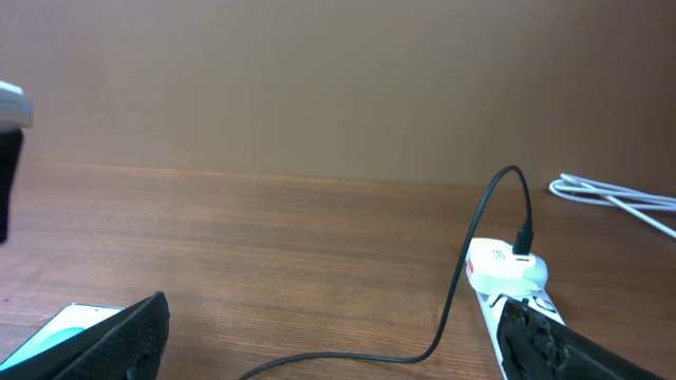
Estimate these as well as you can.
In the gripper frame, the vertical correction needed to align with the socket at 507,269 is 13 cm down.
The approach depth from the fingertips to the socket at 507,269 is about 19 cm.
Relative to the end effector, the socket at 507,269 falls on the right.
